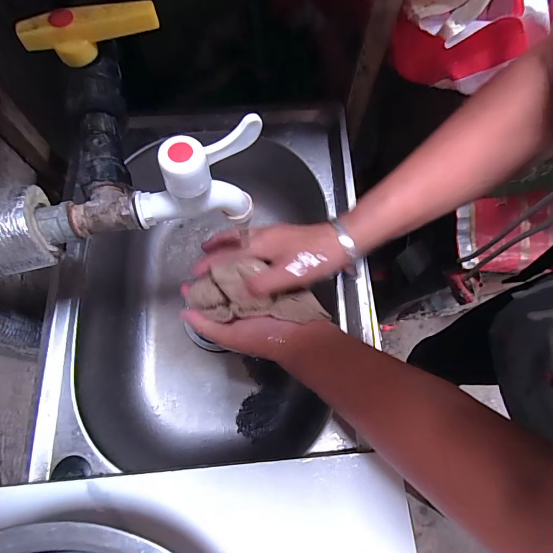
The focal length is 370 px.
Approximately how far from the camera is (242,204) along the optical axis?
265 mm

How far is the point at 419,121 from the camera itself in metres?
0.618

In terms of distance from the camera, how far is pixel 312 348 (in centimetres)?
31.9

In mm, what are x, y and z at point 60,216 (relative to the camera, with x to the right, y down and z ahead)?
(-140, -39, 234)

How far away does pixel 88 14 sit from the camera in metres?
0.235

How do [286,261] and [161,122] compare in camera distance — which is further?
[161,122]

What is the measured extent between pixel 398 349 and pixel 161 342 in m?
0.827

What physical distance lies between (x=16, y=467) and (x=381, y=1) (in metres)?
0.650

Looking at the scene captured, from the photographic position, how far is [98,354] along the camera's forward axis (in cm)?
45.6

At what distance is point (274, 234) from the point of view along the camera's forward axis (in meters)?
0.343

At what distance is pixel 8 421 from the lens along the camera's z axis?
0.433 m

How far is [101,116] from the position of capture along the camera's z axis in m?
0.254

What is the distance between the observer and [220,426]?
47.8cm

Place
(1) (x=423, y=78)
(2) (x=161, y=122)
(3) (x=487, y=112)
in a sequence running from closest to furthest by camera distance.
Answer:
(3) (x=487, y=112) → (1) (x=423, y=78) → (2) (x=161, y=122)

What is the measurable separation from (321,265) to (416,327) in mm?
931

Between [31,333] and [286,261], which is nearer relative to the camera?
[286,261]

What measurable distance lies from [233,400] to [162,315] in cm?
16.0

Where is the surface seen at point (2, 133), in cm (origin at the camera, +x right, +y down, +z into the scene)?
(-34.8, -18.1, 45.9)

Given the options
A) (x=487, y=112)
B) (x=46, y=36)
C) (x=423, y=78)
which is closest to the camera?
(x=46, y=36)

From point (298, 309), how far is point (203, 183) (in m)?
0.162

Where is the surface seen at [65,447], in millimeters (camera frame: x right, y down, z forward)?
(-207, 169, 350)

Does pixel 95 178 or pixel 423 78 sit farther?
pixel 423 78

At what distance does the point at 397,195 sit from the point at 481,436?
0.625 ft
